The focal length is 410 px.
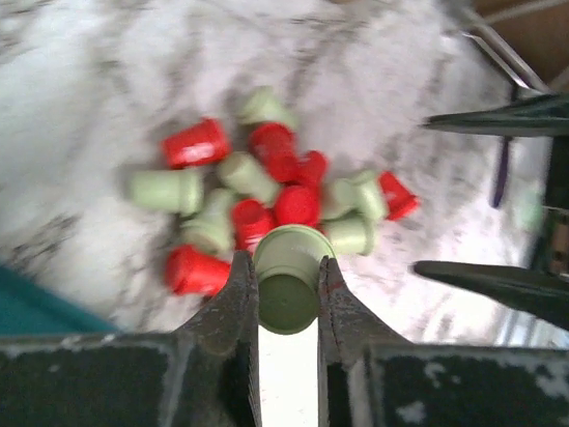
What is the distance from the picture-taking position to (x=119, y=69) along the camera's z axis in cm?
30.5

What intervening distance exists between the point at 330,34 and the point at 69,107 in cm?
24.8

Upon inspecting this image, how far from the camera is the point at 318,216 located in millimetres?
307

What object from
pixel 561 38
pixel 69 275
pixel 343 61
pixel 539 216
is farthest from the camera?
pixel 539 216

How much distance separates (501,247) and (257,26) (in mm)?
354

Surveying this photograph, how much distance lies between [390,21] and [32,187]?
15.06 inches

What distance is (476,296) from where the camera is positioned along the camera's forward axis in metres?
0.421

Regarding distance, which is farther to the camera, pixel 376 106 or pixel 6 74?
pixel 376 106

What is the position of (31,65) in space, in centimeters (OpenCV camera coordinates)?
(-17.2, -10.0, 28.0)

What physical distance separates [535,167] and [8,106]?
1.835ft

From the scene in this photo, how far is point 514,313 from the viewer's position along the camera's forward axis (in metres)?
0.443

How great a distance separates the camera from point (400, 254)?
38.7cm

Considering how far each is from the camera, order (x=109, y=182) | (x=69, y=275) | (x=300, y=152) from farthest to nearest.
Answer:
(x=300, y=152), (x=109, y=182), (x=69, y=275)

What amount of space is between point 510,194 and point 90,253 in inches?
17.87

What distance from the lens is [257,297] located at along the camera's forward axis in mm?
100

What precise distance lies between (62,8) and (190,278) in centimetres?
21.6

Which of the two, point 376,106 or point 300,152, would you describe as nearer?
point 300,152

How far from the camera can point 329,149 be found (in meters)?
0.373

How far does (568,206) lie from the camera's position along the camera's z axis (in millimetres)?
202

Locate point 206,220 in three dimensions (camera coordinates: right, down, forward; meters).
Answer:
(-0.053, 0.005, 0.281)

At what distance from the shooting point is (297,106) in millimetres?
367

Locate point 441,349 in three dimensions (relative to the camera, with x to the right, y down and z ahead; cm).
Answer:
(1.3, 1.1, 3.3)

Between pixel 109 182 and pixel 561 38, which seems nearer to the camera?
pixel 109 182
